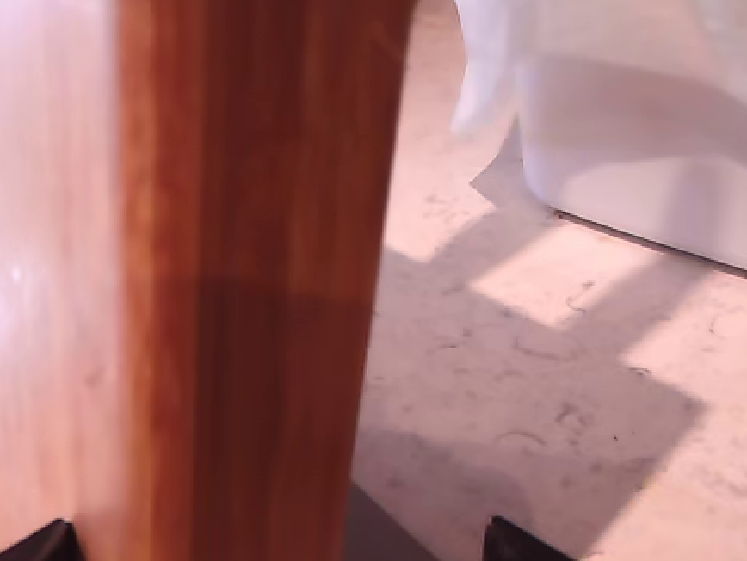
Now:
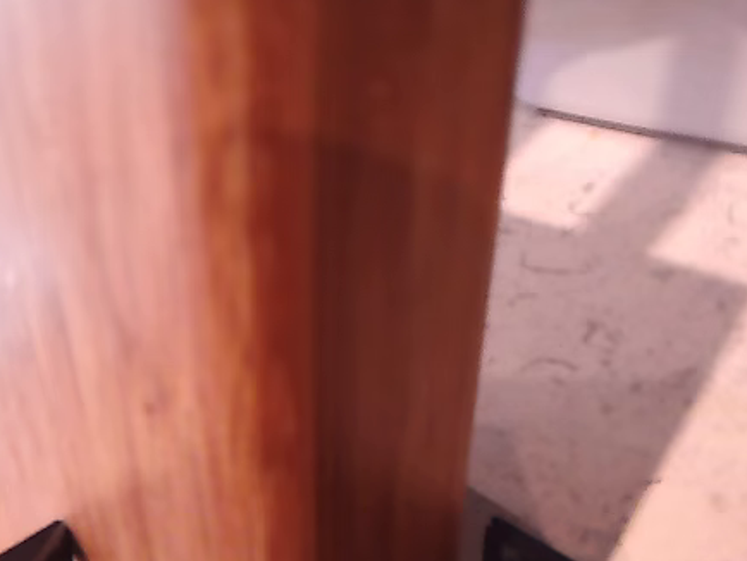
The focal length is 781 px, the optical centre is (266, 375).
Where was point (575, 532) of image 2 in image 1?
out of view
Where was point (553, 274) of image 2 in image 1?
[540, 358]
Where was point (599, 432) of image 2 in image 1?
[555, 503]
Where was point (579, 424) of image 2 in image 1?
[538, 492]
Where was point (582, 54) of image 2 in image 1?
[595, 166]
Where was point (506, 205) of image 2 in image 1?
[510, 291]
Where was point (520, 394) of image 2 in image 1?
[490, 459]
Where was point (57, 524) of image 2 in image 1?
on the gripper
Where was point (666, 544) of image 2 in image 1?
out of view
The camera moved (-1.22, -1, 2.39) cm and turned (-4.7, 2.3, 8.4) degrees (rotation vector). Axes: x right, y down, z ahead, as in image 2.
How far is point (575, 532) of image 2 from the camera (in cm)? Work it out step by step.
Same point in image 1: out of view, so can't triangulate
Depth by eye ~ 20.6 cm
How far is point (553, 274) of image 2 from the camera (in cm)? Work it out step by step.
Same point in image 1: (540, 358)
Lens distortion: small
Corrected for the turn = (540, 358) rotated by (4.7, -2.3, -8.4) degrees = (497, 257)
Shift in x = 497 - 553 = -56 px
Pixels from centre = 497 - 266 = 231 px
Depth = (focal length * move right - pixels from centre * move ahead) / shift = (781 * (-1.22) - 231 * 2.39) / (-56) = (-952.82 - 552.09) / (-56) = -1504.91 / (-56) = 26.9 cm
